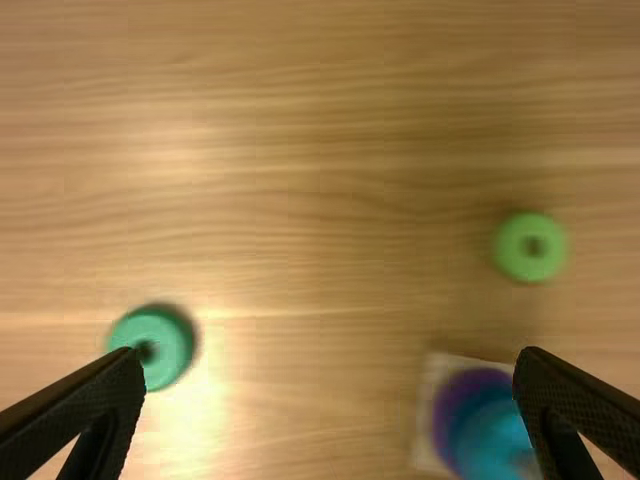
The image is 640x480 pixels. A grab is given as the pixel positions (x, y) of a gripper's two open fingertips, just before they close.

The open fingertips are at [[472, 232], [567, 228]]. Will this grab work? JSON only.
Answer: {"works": true}

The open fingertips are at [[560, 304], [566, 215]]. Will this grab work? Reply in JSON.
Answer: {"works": false, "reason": "slips"}

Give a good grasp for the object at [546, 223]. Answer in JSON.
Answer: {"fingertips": [[521, 202], [524, 292]]}

